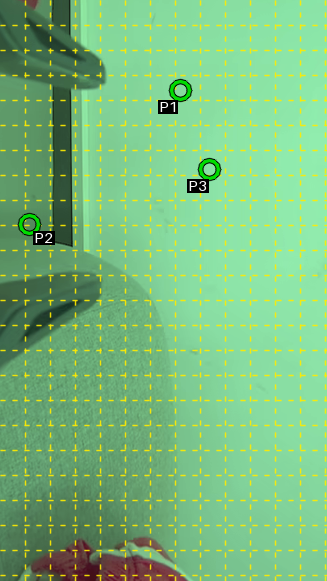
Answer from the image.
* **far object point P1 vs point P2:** Point P2
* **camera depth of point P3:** 63.4 cm
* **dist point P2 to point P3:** 30.4 cm
